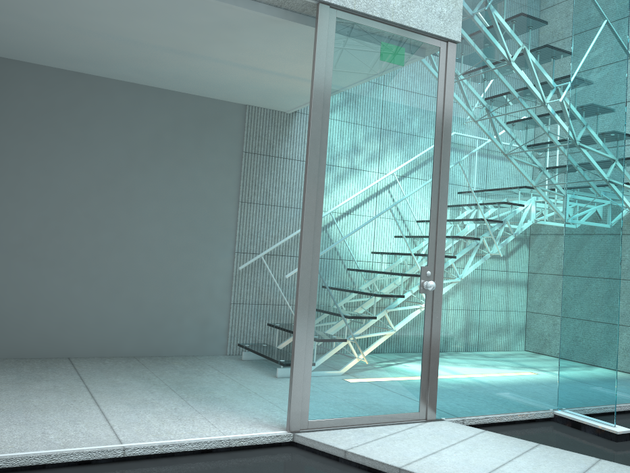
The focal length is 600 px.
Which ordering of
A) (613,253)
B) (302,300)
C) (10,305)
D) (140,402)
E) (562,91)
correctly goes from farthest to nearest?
(10,305)
(562,91)
(613,253)
(140,402)
(302,300)

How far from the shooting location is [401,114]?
310 cm

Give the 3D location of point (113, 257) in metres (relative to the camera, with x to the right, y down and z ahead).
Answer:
(-1.46, 0.15, 4.32)

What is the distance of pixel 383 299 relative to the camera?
3.05 m

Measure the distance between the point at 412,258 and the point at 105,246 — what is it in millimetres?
2326

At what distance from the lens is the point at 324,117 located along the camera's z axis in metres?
2.88

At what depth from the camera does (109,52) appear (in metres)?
3.72

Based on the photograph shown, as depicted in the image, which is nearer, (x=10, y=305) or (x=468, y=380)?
(x=468, y=380)

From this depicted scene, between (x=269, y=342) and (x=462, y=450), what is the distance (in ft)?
7.97

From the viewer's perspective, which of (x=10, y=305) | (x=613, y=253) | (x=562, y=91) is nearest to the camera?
(x=613, y=253)

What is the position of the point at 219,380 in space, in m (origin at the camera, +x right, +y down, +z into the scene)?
(-0.60, 0.90, 3.81)

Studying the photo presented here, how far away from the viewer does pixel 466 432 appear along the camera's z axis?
3.01 meters

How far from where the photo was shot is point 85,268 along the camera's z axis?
4.24 metres

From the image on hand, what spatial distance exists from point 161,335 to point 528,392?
2585 millimetres

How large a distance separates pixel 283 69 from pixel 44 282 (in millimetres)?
2177

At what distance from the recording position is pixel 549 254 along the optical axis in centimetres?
362

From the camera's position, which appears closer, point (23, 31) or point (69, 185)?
point (23, 31)

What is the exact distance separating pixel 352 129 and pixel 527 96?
4.11 feet

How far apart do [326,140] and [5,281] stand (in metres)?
2.51

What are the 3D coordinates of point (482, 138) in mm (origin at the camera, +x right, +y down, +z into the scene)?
(947, -556, 3366)

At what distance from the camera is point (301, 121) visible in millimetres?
5031

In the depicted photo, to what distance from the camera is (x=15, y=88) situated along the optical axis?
4016mm

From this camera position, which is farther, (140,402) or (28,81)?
(28,81)
